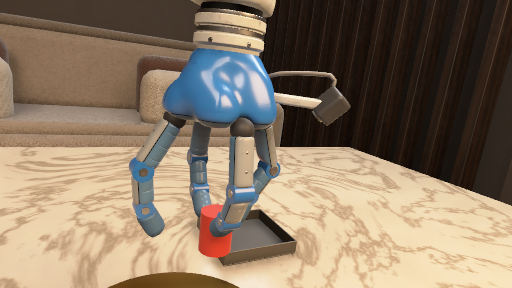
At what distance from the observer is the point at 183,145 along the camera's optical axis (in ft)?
6.670

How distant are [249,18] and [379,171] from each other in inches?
43.84

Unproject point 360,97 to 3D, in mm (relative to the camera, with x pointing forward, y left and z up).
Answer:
(1956, -627, 279)

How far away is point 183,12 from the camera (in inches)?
110.98

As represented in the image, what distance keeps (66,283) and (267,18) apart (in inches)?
111.52

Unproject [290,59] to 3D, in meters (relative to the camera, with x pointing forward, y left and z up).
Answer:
(2.735, -0.289, 0.709)

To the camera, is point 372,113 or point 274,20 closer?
point 372,113

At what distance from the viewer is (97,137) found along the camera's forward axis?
182.0 centimetres

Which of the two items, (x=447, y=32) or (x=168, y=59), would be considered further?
(x=168, y=59)

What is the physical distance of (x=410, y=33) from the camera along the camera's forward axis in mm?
1747

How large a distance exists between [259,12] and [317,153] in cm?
118.7

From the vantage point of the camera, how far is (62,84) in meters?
2.297

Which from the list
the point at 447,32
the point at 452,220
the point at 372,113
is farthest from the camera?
the point at 372,113

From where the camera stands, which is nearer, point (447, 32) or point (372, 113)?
point (447, 32)

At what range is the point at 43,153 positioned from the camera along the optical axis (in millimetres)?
963

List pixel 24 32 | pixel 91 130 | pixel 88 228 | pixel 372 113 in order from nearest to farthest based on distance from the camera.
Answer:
pixel 88 228 → pixel 91 130 → pixel 372 113 → pixel 24 32

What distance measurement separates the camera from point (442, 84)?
4.972 ft

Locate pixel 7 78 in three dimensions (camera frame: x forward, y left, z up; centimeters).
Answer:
(165.9, 126.4, 33.3)

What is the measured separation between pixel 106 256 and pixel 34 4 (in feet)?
8.391

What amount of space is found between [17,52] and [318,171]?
215.8 centimetres

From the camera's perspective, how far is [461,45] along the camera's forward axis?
1.466m

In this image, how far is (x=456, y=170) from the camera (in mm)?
1458

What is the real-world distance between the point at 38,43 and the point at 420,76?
93.00 inches
